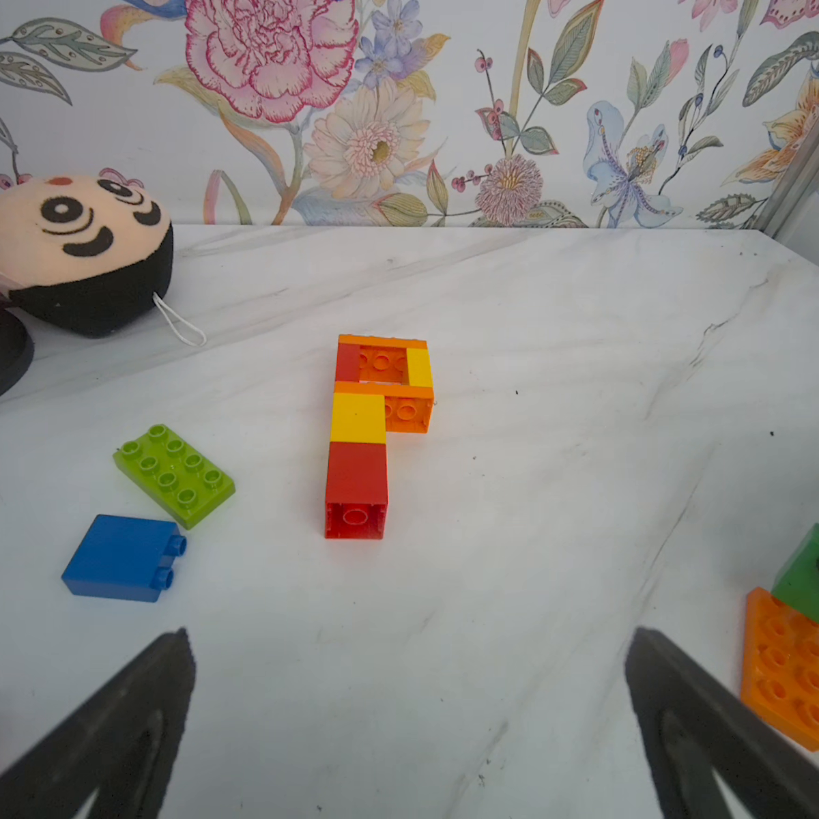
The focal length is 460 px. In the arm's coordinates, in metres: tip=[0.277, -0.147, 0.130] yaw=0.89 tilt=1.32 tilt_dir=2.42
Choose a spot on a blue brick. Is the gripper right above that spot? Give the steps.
Blue brick: pixel (125, 558)
Going straight down, the gripper lands at: (367, 796)
Gap right in the image ≈ -0.118 m
Gap up in the image ≈ 0.076 m
Image right, in the arm's axes = (cos(yaw), sin(yaw)) = (cos(0.89), sin(0.89)) = (0.629, 0.777)
Image up, in the arm's axes = (-sin(yaw), cos(yaw)) = (-0.777, 0.629)
Move = gap right × image right + gap up × image up = -0.118 × (0.629, 0.777) + 0.076 × (-0.777, 0.629) = (-0.133, -0.044) m
New position = tip + move = (0.277, -0.147) + (-0.133, -0.044) = (0.144, -0.191) m
Length of the move = √((-0.133)² + (-0.044)²) = 0.140 m
Lined up (within 0.02 m)? 0.140 ≥ 0.02, so no
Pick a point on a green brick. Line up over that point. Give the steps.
Green brick: pixel (812, 592)
Going straight down, the gripper lands at: (367, 796)
Gap right in the image ≈ 0.190 m
Gap up in the image ≈ 0.061 m
Image right, in the arm's axes = (cos(yaw), sin(yaw)) = (cos(0.89), sin(0.89)) = (0.629, 0.777)
Image up, in the arm's axes = (-sin(yaw), cos(yaw)) = (-0.777, 0.629)
Move = gap right × image right + gap up × image up = 0.190 × (0.629, 0.777) + 0.061 × (-0.777, 0.629) = (0.072, 0.186) m
New position = tip + move = (0.277, -0.147) + (0.072, 0.186) = (0.349, 0.039) m
Length of the move = √(0.072² + 0.186²) = 0.199 m
Lined up already (within 0.02 m)? 0.199 ≥ 0.02, so no
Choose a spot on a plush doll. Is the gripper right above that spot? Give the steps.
Plush doll: pixel (47, 248)
Going straight down, the gripper lands at: (367, 796)
Gap right in the image ≈ -0.213 m
Gap up in the image ≈ 0.224 m
Image right, in the arm's axes = (cos(yaw), sin(yaw)) = (cos(0.89), sin(0.89)) = (0.629, 0.777)
Image up, in the arm's axes = (-sin(yaw), cos(yaw)) = (-0.777, 0.629)
Move = gap right × image right + gap up × image up = -0.213 × (0.629, 0.777) + 0.224 × (-0.777, 0.629) = (-0.308, -0.025) m
New position = tip + move = (0.277, -0.147) + (-0.308, -0.025) = (-0.031, -0.172) m
Length of the move = √((-0.308)² + (-0.025)²) = 0.309 m
Lined up (within 0.02 m)? 0.309 ≥ 0.02, so no
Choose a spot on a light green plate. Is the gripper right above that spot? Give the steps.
Light green plate: pixel (175, 474)
Going straight down, the gripper lands at: (367, 796)
Gap right in the image ≈ -0.114 m
Gap up in the image ≈ 0.124 m
Image right, in the arm's axes = (cos(yaw), sin(yaw)) = (cos(0.89), sin(0.89)) = (0.629, 0.777)
Image up, in the arm's axes = (-sin(yaw), cos(yaw)) = (-0.777, 0.629)
Move = gap right × image right + gap up × image up = -0.114 × (0.629, 0.777) + 0.124 × (-0.777, 0.629) = (-0.168, -0.011) m
New position = tip + move = (0.277, -0.147) + (-0.168, -0.011) = (0.109, -0.158) m
Length of the move = √((-0.168)² + (-0.011)²) = 0.168 m
Lined up (within 0.02 m)? 0.168 ≥ 0.02, so no
